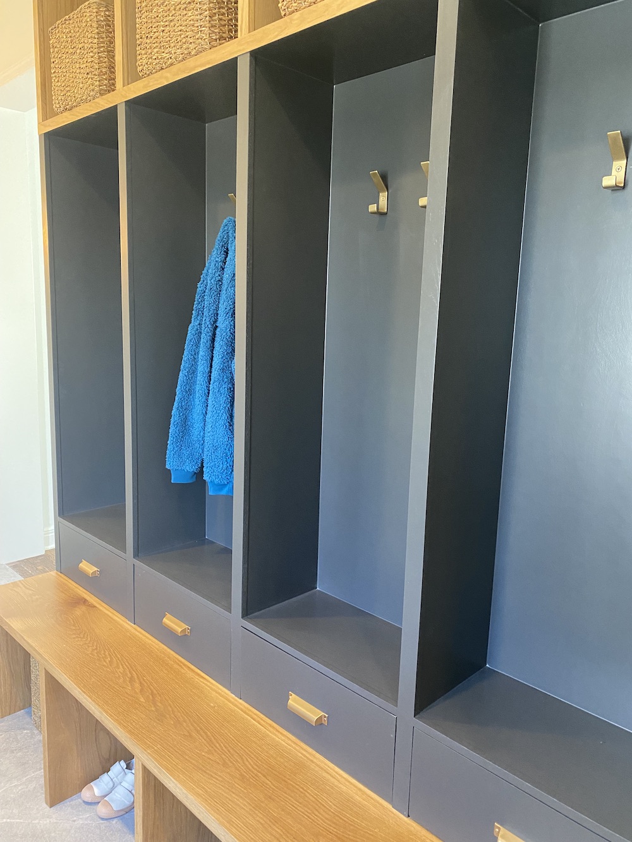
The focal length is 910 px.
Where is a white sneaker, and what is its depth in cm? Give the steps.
Location: (105, 783)
Edge pixels: (83, 800), (133, 760)
Size in the image = √((133 - 83)² + (800 - 760)²) = 64 px
Actual size ≈ 15.7 cm
Distance = focal length × actual size / size in the image = 910 × 15.7 / 64 = 223.2 cm
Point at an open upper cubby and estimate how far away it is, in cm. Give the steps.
Location: (163, 308)
Edge pixels: (176, 578), (179, 81)
Size in the image = √((179 - 176)² + (578 - 81)²) = 497 px
Actual size ≈ 128.5 cm
Distance = focal length × actual size / size in the image = 910 × 128.5 / 497 = 235.3 cm
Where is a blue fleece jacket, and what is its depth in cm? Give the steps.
Location: (200, 366)
Edge pixels: (184, 480), (225, 220)
Size in the image = √((225 - 184)² + (480 - 220)²) = 263 px
Actual size ≈ 65.8 cm
Distance = focal length × actual size / size in the image = 910 × 65.8 / 263 = 227.7 cm
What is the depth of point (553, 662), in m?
1.799
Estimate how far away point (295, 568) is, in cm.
214.3
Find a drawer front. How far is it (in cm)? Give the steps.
Location: (342, 708)
Edge pixels: (243, 651), (391, 769)
Size in the image = √((391 - 243)² + (769 - 651)²) = 189 px
Actual size ≈ 38.4 cm
Distance = focal length × actual size / size in the image = 910 × 38.4 / 189 = 184.9 cm
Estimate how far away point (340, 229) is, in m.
2.065
